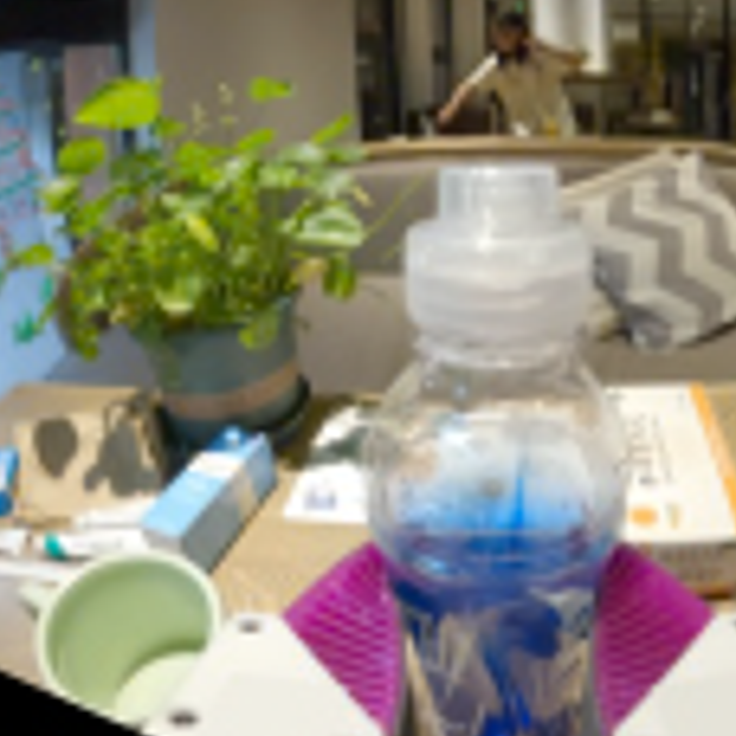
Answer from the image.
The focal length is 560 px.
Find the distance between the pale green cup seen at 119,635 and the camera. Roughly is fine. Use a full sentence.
In camera coordinates, the pale green cup seen at 119,635 has a depth of 248 mm.
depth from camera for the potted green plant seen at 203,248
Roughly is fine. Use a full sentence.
The camera is separated from the potted green plant seen at 203,248 by 359 mm.
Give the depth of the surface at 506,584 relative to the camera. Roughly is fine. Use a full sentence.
The z-distance from the camera to the surface at 506,584 is 106 mm.
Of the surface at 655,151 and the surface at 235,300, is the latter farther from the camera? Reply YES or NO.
NO
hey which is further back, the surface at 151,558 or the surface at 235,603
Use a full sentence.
Looking at the surface at 151,558 and the surface at 235,603, the one further back is the surface at 235,603.
